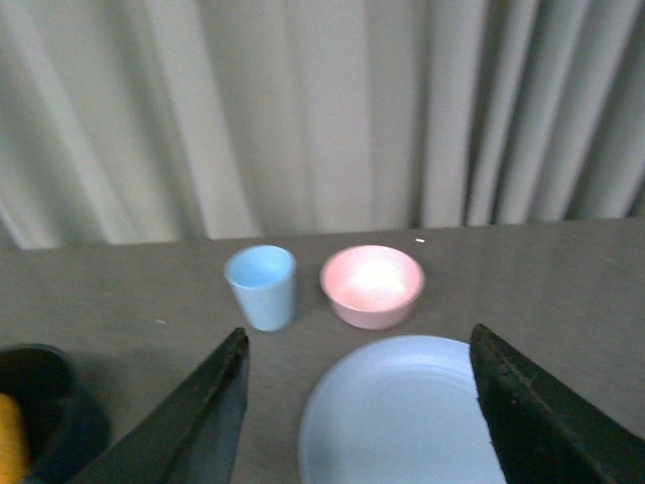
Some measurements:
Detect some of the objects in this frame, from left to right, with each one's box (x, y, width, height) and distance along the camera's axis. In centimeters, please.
- light blue cup: [225, 245, 71, 87]; 50.3 cm
- light blue plate: [298, 336, 207, 148]; 39.0 cm
- pink bowl: [320, 245, 104, 85]; 54.1 cm

